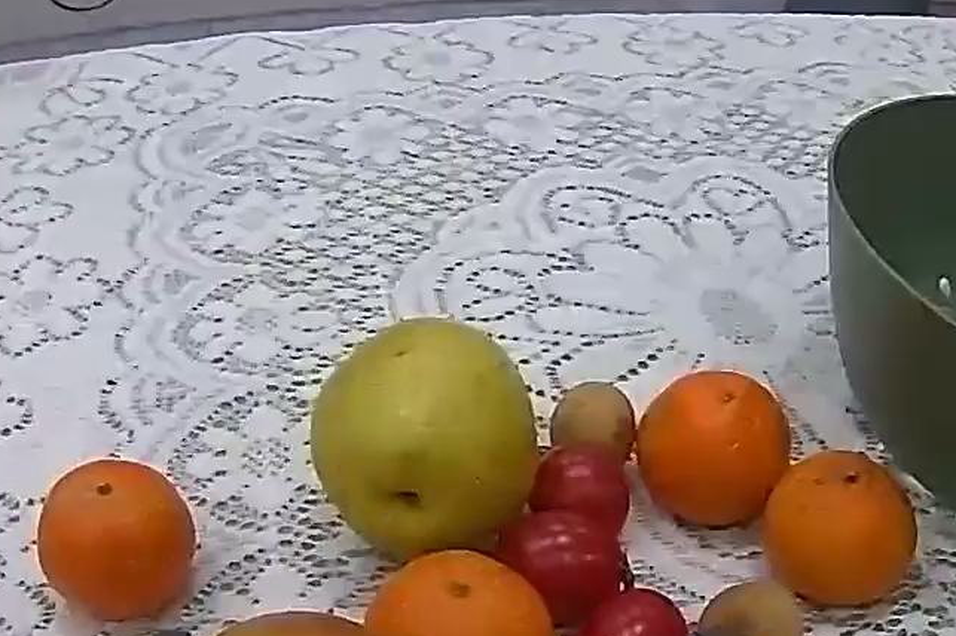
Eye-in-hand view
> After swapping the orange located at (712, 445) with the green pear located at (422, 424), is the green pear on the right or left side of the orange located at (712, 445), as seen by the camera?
right
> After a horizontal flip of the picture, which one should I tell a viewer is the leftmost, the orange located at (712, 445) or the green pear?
the orange
